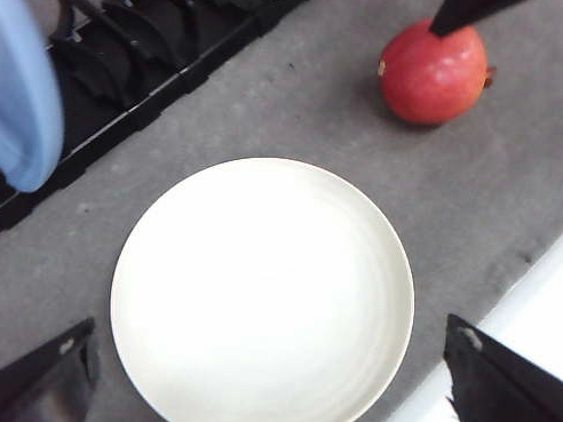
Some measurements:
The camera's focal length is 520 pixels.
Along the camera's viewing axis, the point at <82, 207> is 40.5 centimeters out.
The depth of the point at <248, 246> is 38.5 centimeters.
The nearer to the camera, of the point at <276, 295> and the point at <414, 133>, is the point at <276, 295>.
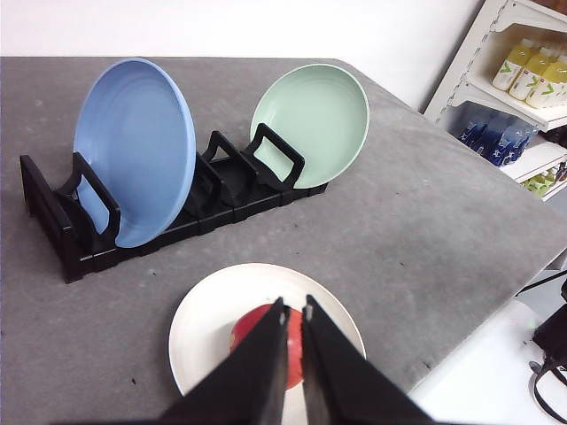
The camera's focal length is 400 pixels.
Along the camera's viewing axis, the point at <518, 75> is 156.7 centimeters out.
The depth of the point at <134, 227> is 45.5 centimeters.
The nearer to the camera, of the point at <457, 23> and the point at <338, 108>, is the point at <338, 108>.
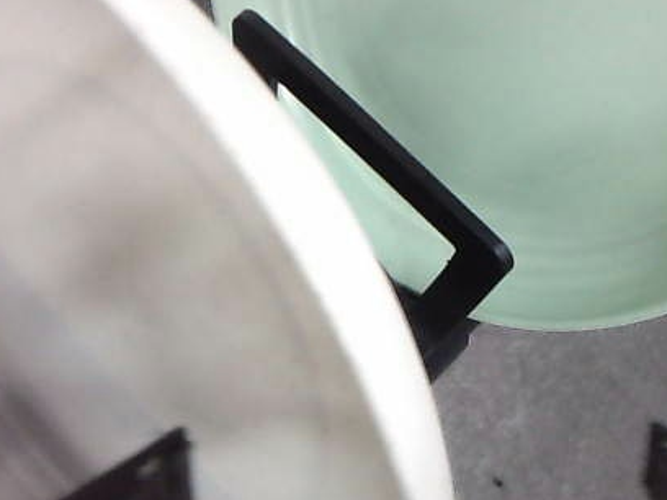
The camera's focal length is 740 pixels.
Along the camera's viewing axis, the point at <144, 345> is 16.7 centimeters out.
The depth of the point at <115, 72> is 13.1 centimeters.
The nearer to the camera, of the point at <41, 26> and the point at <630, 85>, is the point at <41, 26>.
